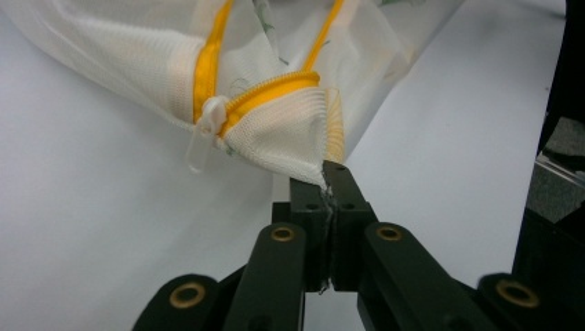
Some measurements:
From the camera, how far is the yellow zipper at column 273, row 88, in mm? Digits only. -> 93
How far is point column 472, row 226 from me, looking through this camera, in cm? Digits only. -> 15.7
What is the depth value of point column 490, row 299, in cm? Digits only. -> 5.5
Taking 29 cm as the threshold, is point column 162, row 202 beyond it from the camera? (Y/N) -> N.
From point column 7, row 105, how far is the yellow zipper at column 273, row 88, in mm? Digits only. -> 146
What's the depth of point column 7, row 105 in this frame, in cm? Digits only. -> 14.8
